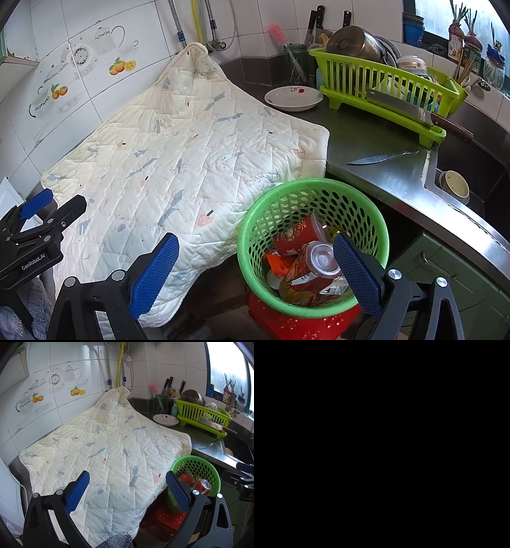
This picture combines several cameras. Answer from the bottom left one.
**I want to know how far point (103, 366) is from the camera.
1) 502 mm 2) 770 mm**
1

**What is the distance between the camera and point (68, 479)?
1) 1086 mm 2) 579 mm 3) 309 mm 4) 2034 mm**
3

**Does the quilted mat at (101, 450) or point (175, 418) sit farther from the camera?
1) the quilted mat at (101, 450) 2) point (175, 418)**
2

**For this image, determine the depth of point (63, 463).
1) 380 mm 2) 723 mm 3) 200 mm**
1

